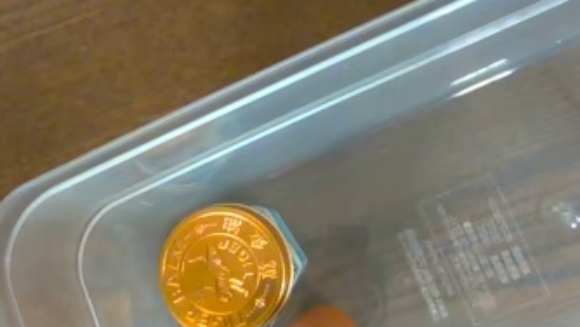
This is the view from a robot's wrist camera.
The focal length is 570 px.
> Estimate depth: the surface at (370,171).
about 21.9 centimetres
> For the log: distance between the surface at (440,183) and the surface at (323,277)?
about 5.7 centimetres
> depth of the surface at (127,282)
about 22.2 centimetres
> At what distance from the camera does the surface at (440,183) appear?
about 21.7 centimetres
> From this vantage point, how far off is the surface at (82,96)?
about 23.3 centimetres
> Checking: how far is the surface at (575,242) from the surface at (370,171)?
about 7.8 centimetres
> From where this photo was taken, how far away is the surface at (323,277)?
about 21.6 centimetres
